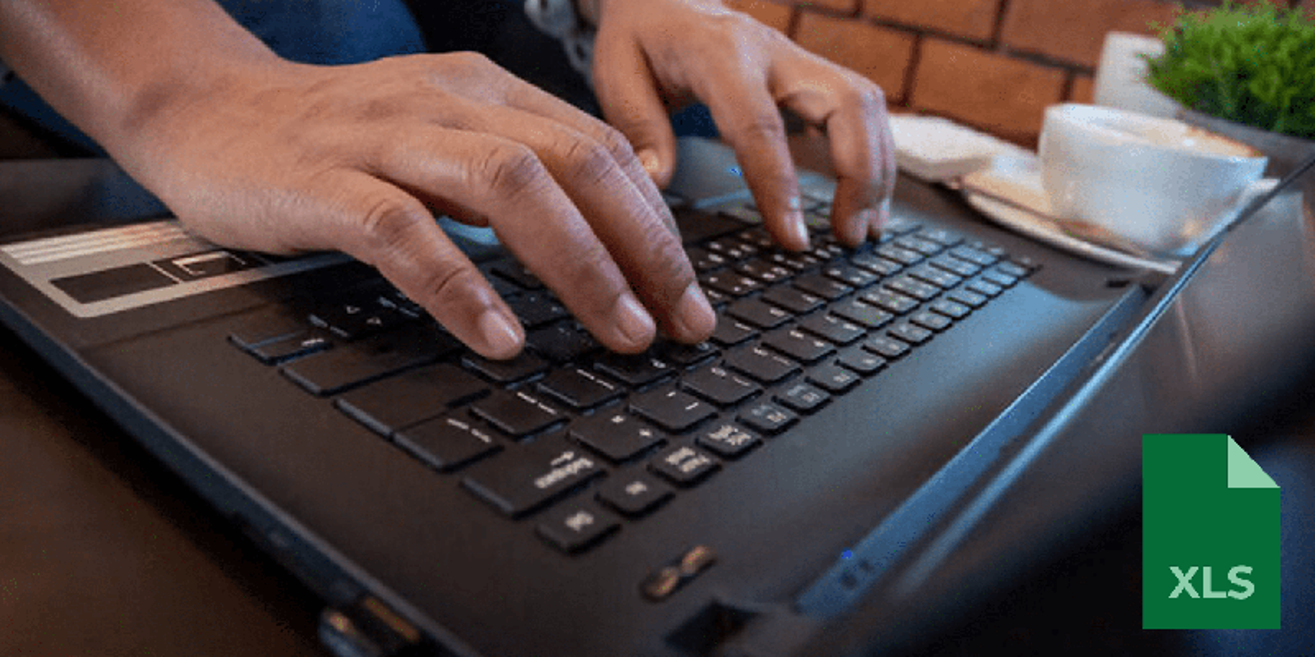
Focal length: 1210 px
The white saucer near [1036, 214] has a depth from the camera of 609 mm.
The depth at the white cup near [1143, 176] is 585 mm.
The depth at the laptop keyboard near [636, 404] is 350 mm.
In this image, the depth of the keyboard key near [369, 358] is roughly 358 mm.
Of point [671, 541] and point [211, 209], the one nearer the lens is point [671, 541].
In camera coordinates, point [546, 521] has a depth of 298 mm.
